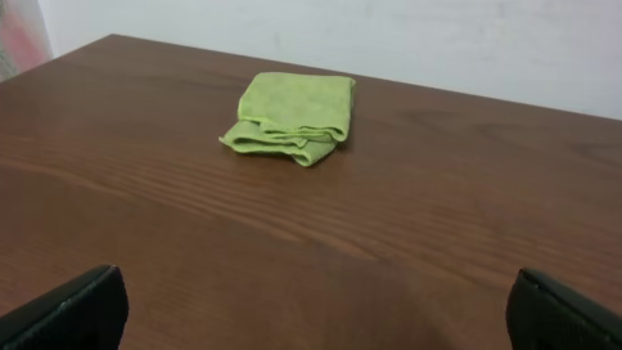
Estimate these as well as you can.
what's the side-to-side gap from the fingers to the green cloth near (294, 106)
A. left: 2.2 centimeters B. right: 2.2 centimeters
A. left: 2.2 centimeters
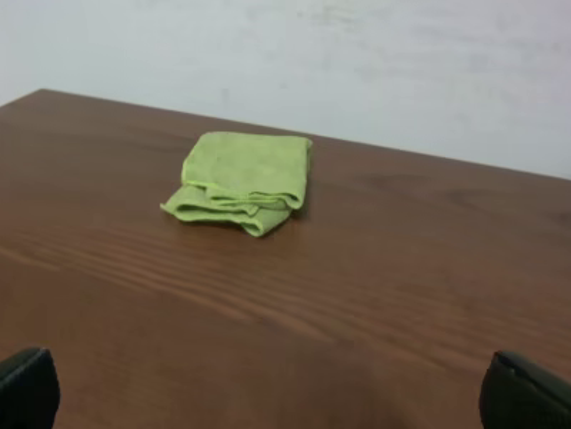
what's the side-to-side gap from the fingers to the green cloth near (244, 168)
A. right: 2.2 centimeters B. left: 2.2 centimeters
B. left: 2.2 centimeters
